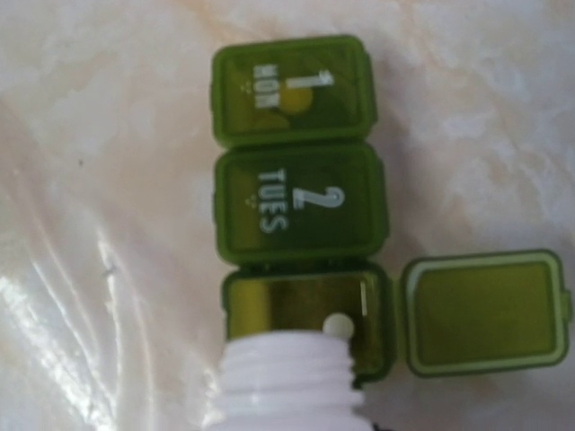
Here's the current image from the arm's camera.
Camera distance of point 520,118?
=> Measured from the camera, point 520,118 is 13.0 centimeters away.
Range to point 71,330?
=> Measured from the camera, point 71,330 is 13.3 centimeters away.
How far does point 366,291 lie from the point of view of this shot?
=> The distance from the camera to point 366,291 is 10.6 centimeters.
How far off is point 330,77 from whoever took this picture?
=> The image puts point 330,77 at a depth of 11.1 centimeters.
